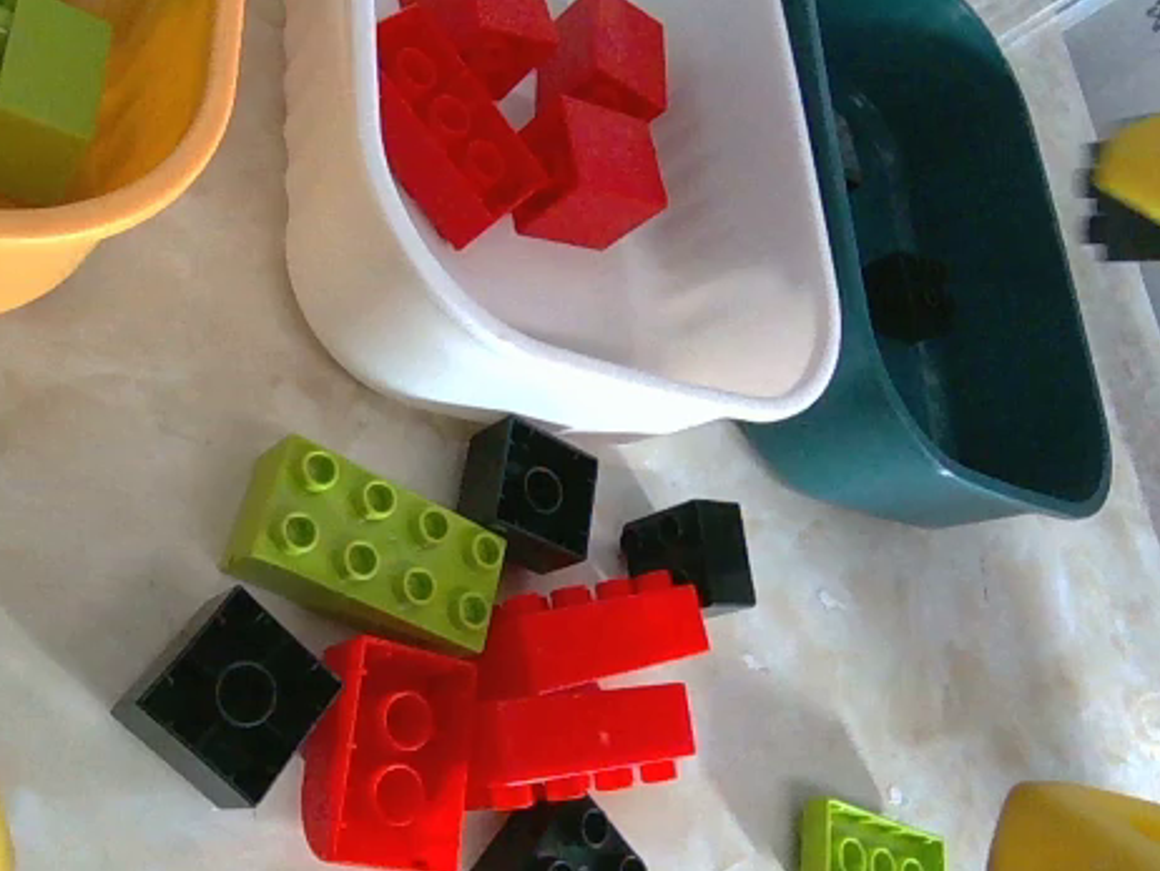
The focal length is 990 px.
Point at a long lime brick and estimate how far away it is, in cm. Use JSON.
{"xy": [332, 535], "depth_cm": 22.6}
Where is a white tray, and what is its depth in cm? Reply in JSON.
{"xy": [694, 322], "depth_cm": 33.0}
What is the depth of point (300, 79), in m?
0.255
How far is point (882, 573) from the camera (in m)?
0.384
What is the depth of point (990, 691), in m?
0.406
